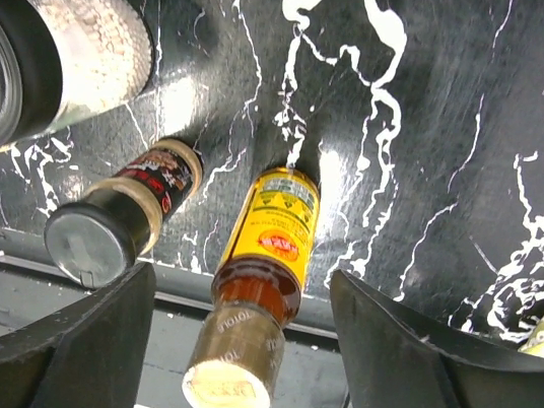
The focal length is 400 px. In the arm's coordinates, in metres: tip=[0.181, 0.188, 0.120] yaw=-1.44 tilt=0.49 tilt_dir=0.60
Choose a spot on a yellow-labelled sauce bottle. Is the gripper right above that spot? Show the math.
Yellow-labelled sauce bottle: pixel (258, 282)
Spot straight below the gripper: (238, 278)
Offset right in the image ≈ 0.007 m
Offset up in the image ≈ 0.001 m
Image right, in the arm's axes = (cos(yaw), sin(yaw)) = (cos(-1.44), sin(-1.44)) = (0.130, -0.991)
Image up, in the arm's axes = (-sin(yaw), cos(yaw)) = (0.991, 0.130)
Move = offset right × image right + offset up × image up = 0.007 × (0.130, -0.991) + 0.001 × (0.991, 0.130) = (0.002, -0.007) m
New position = tip + move = (0.181, 0.188) + (0.002, -0.007) = (0.183, 0.181) m
Distance to move = √(0.002² + (-0.007)²) = 0.007 m
Lined up (within 0.02 m)? 0.007 < 0.02, so yes
